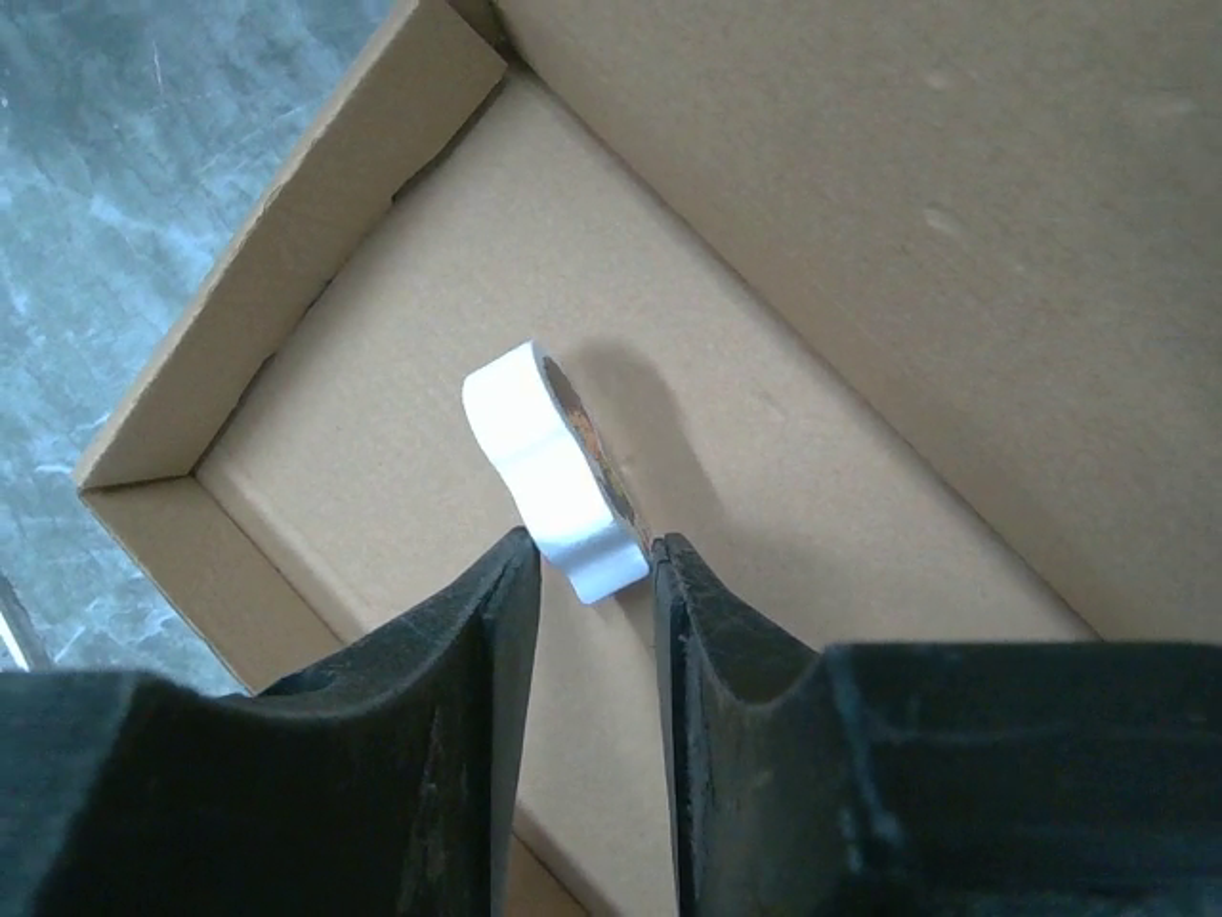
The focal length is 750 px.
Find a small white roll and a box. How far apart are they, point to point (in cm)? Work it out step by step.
Small white roll: at (531, 428), depth ≈ 13.1 cm
Box: at (875, 190), depth ≈ 9.4 cm
Gap in the image plane ≈ 5.6 cm
Depth gap = 13.1 − 9.4 = 3.7 cm
Distance = √(gap in the image plane² + depth gap²) = √(5.6² + 3.7²) = 6.7 cm
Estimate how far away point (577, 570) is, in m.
0.14
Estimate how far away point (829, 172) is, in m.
0.10
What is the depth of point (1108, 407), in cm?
9.1
